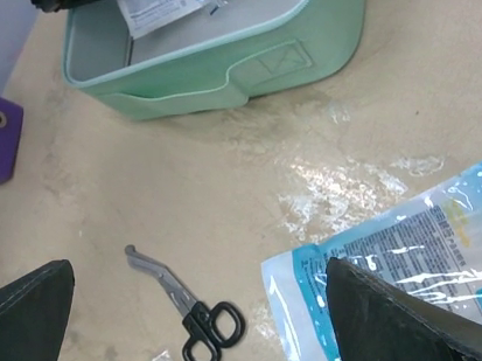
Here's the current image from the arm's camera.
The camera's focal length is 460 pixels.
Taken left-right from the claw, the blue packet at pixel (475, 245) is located 6.4 inches right.
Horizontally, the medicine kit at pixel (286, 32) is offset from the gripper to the right.
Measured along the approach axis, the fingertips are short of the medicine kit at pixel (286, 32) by 7.7 inches.
